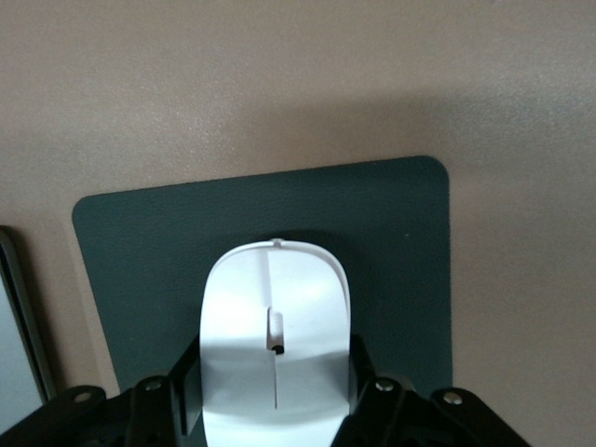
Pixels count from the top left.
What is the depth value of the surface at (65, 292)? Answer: 168 mm
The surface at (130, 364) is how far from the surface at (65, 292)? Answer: 46 mm
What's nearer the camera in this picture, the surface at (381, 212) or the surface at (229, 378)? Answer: the surface at (229, 378)
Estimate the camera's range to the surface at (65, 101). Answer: 147 mm
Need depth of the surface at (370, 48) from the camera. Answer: 139 mm
